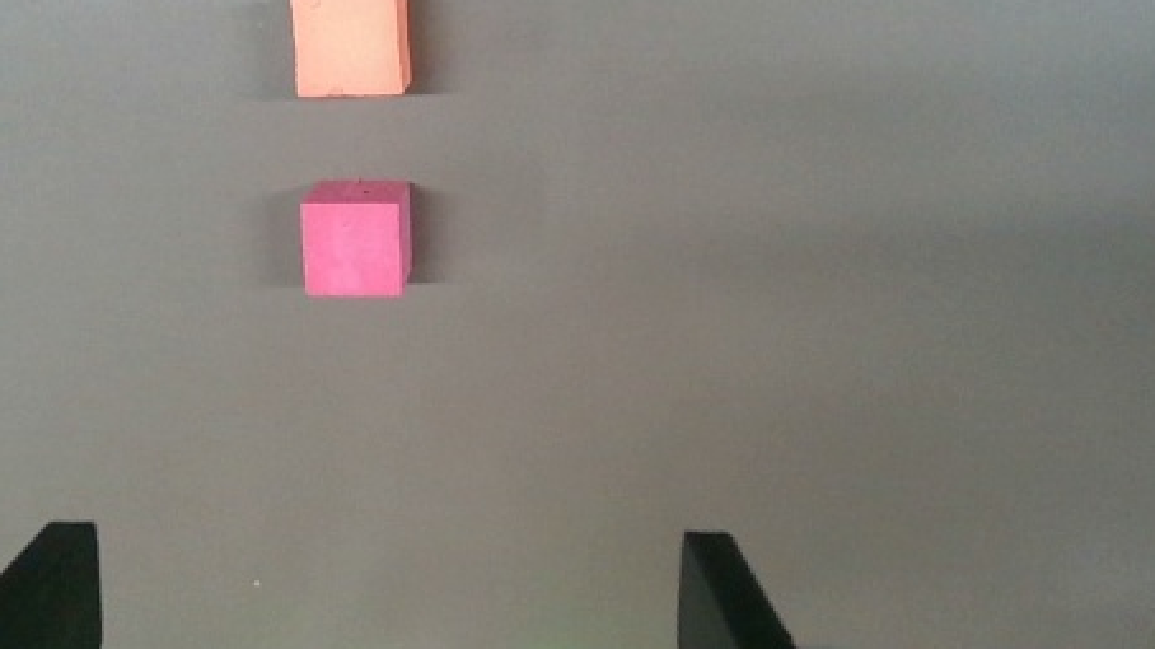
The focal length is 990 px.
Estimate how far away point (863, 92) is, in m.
0.618
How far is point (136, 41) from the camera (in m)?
0.633
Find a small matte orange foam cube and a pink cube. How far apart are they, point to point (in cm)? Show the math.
Small matte orange foam cube: at (352, 44), depth: about 56.6 cm
Pink cube: at (357, 222), depth: about 59.5 cm
Difference across the image: about 10.2 cm
Depth difference = 59.5 - 56.6 = 2.9 cm
Distance = sqrt(difference across the image^2 + depth difference^2) = sqrt(10.2^2 + 2.9^2) = 10.6 cm
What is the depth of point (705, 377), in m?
0.670
